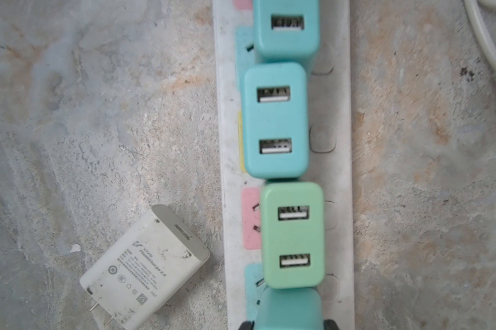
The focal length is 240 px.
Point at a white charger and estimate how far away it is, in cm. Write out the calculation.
Location: (156, 256)
Edges: (114, 243), (169, 298)
Size in the image = sqrt((169 - 114)^2 + (298 - 243)^2) = 78 px
Physical size ≈ 4.5 cm
Depth = focal length * physical size / size in the image = 240 * 4.5 / 78 = 13.8 cm
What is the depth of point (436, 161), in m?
0.19
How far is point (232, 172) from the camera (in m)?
0.15
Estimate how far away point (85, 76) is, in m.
0.16
